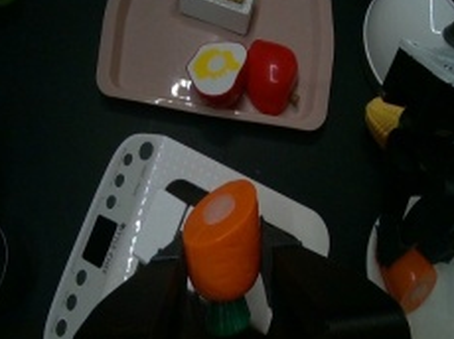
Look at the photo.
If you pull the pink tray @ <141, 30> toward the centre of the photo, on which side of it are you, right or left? Right.
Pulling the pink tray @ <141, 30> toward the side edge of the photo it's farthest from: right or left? Right.
